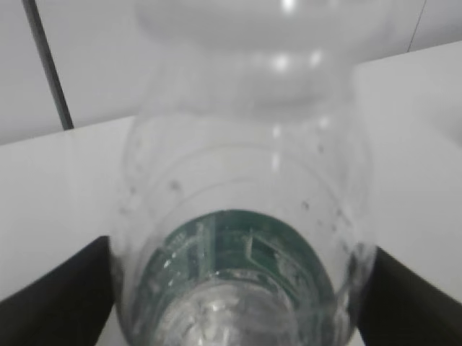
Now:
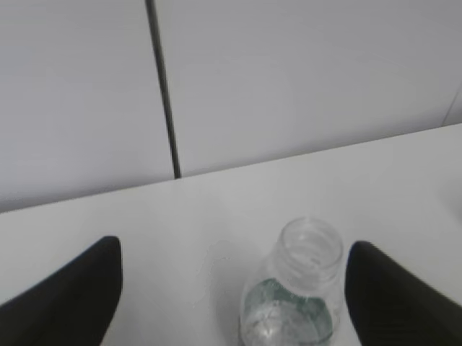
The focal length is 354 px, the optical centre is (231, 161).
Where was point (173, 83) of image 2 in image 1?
out of view
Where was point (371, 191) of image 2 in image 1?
[345, 116]
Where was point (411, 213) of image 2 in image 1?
[401, 136]
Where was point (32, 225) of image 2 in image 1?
out of view
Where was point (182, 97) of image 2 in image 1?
out of view
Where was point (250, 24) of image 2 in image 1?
out of view
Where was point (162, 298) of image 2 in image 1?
hidden
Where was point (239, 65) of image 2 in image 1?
out of view
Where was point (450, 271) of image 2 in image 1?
out of view
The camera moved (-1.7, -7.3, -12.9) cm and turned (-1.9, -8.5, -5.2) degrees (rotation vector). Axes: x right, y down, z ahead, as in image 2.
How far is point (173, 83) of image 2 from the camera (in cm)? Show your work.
In image 1: out of view, so can't triangulate
Estimated depth: about 34.6 cm
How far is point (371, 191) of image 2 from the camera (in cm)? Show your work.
In image 1: (345, 116)
Lens distortion: small
With the camera's turn undone = (345, 116) rotated by (1.9, 8.5, 5.2) degrees = (411, 115)
Disparity in y = 115 - 191 = -76 px
Pixels from centre = 115 - 161 = -46 px
Depth = (focal length * move down - pixels from centre * move ahead) / disparity = (354 * (-7.3) - (-46) * (-12.9)) / (-76) = (-2584.2 - 593.4) / (-76) = -3177.6 / (-76) = 41.8 cm
